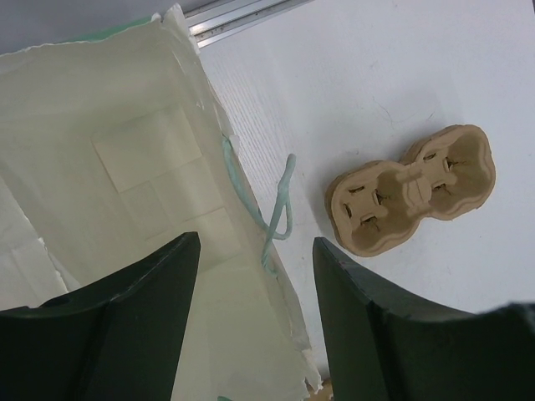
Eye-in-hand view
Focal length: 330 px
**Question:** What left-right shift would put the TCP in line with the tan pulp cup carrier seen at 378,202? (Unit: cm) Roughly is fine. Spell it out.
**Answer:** right fifteen centimetres

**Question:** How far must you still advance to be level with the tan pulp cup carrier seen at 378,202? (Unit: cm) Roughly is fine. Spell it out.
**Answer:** nineteen centimetres

